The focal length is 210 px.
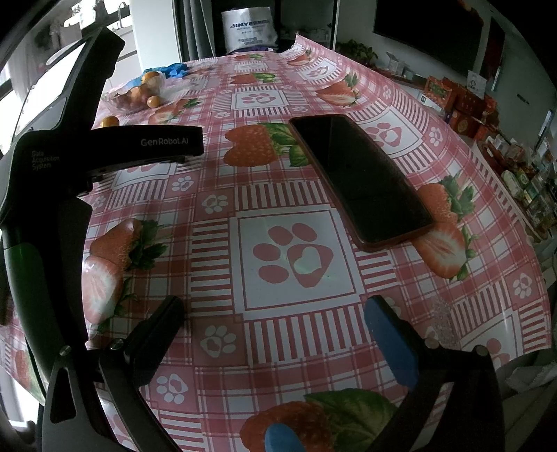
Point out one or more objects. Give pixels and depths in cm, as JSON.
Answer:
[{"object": "dark phone", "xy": [359, 177], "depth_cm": 14.7}]

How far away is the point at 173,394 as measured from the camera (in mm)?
82

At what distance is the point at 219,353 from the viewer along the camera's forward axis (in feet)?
0.314

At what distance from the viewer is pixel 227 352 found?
96mm

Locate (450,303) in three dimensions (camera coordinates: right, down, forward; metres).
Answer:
(0.116, 0.043, 0.100)

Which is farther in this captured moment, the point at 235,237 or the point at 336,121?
the point at 336,121

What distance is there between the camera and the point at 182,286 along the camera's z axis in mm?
115

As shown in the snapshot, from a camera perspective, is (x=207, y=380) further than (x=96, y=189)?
No

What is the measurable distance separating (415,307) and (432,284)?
0.022 metres

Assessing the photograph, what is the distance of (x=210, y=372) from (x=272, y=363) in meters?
0.032

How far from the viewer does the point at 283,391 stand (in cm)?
8.5

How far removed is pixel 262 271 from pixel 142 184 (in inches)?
5.37

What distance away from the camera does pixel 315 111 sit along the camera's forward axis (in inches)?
8.32

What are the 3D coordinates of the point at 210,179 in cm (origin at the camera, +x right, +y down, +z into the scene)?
(-4.9, -4.5, 15.7)

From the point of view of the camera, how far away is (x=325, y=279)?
0.115 m

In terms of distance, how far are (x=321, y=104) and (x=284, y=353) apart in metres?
0.262

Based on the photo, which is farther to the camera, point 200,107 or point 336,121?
point 200,107

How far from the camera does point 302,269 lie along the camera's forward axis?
4.65 inches
